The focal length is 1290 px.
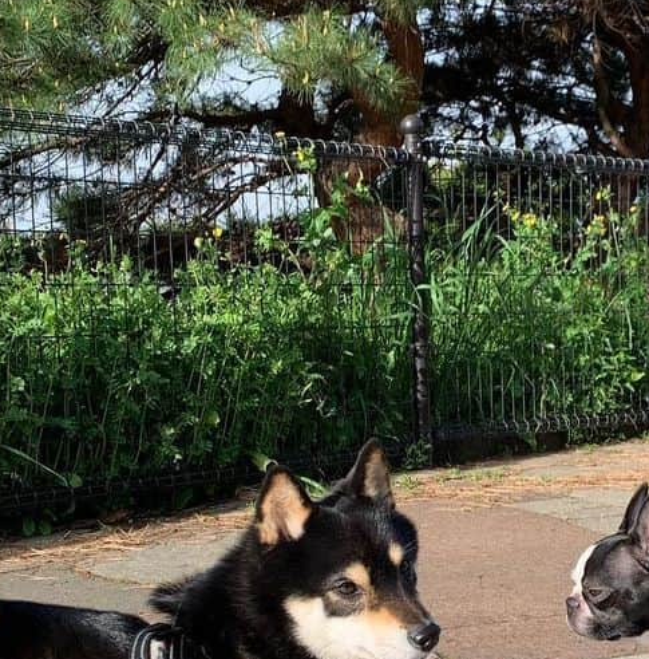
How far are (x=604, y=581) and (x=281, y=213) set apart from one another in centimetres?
540

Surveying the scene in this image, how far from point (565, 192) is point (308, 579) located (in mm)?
7610

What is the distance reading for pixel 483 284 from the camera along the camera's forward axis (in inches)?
348

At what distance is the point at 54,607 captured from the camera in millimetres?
2552

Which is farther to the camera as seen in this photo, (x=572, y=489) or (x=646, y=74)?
(x=646, y=74)

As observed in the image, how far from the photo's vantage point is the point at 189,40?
1018 centimetres

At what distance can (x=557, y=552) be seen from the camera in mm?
5990

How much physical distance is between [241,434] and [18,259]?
152cm

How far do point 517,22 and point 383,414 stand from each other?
8499 millimetres

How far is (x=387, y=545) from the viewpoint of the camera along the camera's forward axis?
2.68 m

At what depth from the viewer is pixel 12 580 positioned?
227 inches

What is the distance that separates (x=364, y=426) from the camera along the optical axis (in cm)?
814

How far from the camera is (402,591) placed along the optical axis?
2645mm

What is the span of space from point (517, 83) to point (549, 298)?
314 inches

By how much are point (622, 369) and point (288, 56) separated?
11.1 feet

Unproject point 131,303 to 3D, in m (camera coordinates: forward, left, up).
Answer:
(7.05, 1.01, 0.13)

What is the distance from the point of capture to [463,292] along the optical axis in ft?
28.5

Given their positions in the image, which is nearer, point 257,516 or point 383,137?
point 257,516

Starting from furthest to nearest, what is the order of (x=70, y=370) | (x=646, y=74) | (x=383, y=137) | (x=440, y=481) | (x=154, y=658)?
(x=646, y=74), (x=383, y=137), (x=440, y=481), (x=70, y=370), (x=154, y=658)

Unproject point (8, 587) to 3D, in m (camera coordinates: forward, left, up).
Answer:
(5.63, 1.34, -1.11)

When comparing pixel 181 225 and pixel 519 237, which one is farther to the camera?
pixel 519 237

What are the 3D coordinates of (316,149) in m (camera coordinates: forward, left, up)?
(8.09, 0.04, 1.09)

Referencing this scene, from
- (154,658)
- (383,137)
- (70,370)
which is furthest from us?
(383,137)
